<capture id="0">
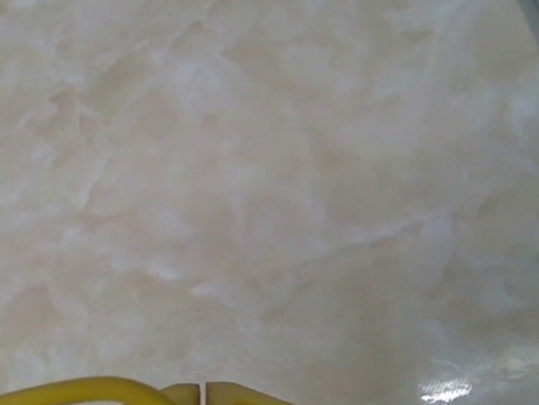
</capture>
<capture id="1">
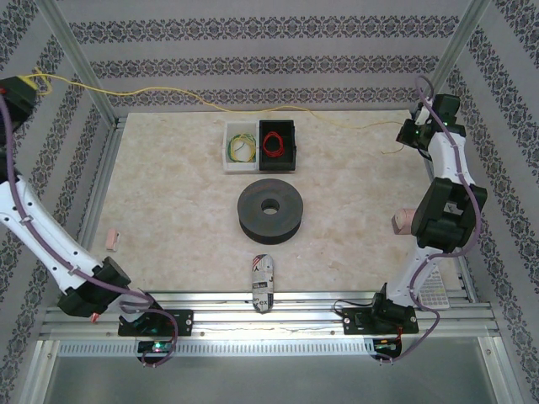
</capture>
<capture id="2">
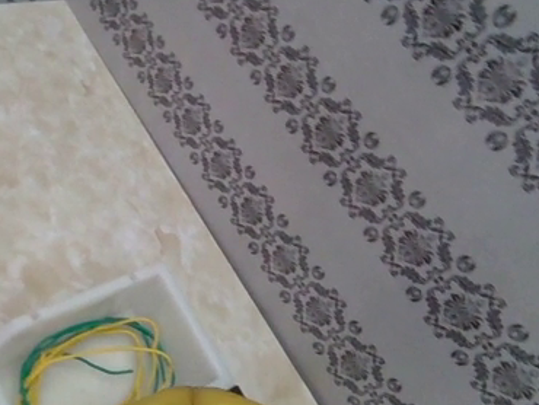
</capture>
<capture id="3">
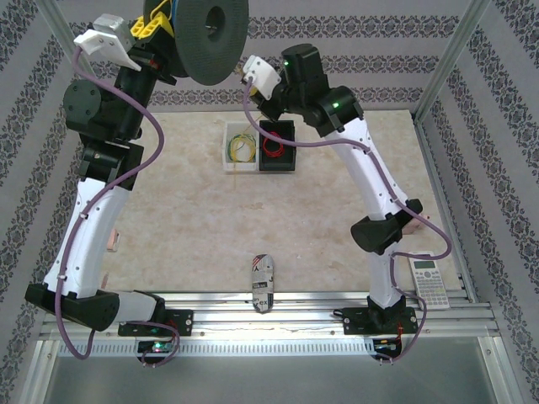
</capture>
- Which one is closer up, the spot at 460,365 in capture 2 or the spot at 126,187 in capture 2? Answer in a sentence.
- It looks like the spot at 460,365 in capture 2 is nearer.
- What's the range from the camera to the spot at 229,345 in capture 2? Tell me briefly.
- Looks like 57.9 cm.
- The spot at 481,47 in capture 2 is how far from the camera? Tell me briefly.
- Maybe 40.5 cm.
